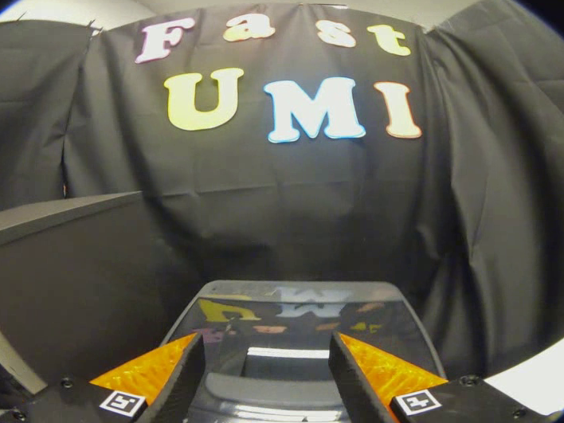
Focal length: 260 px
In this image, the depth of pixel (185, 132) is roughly 929 millimeters.
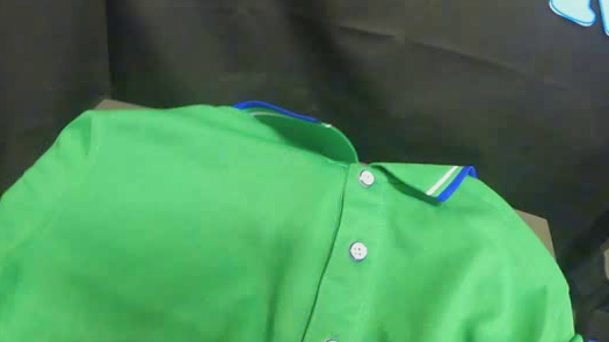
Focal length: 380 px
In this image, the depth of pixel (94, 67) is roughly 654 millimeters.
